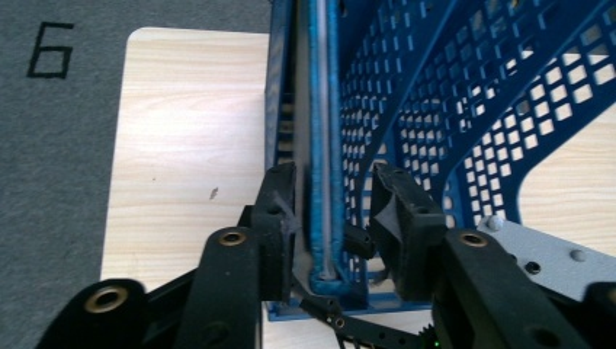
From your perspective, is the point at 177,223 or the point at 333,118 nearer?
the point at 333,118

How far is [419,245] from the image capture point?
75mm

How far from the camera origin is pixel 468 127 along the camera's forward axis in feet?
0.90

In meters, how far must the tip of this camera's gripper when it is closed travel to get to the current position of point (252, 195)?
0.26

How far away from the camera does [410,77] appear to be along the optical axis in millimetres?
197

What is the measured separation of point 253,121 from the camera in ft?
1.28

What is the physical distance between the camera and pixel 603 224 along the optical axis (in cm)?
42.7

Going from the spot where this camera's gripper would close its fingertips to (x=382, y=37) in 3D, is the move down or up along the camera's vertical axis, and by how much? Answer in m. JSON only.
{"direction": "up", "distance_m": 0.113}

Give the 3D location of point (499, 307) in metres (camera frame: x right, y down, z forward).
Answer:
(0.031, 0.022, 0.050)

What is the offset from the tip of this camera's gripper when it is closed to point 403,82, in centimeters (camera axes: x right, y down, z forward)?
(5.3, -6.7, 9.5)

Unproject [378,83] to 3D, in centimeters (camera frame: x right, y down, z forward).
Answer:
(5.8, -7.3, 25.4)

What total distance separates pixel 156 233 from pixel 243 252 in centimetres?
31.3

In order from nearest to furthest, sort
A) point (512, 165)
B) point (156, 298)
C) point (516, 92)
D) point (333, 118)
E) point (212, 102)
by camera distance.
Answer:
point (156, 298) < point (333, 118) < point (516, 92) < point (512, 165) < point (212, 102)

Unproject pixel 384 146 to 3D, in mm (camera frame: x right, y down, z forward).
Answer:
(101, -36, 407)

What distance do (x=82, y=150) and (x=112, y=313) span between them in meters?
1.10

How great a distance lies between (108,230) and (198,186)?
0.334ft

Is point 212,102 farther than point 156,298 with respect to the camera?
Yes

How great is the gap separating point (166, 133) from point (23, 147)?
0.87 meters

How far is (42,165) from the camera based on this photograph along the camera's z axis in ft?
3.00

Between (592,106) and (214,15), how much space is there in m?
1.19

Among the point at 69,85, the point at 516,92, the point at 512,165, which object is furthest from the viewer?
the point at 69,85

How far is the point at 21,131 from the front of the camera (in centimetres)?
93.2

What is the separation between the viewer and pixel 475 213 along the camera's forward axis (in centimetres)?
37.1

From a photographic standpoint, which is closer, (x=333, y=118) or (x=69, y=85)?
(x=333, y=118)

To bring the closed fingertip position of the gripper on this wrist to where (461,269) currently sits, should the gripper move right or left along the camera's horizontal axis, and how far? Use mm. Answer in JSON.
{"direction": "right", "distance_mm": 19}

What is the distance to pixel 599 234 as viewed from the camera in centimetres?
42.2

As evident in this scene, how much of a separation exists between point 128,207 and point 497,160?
0.40 metres
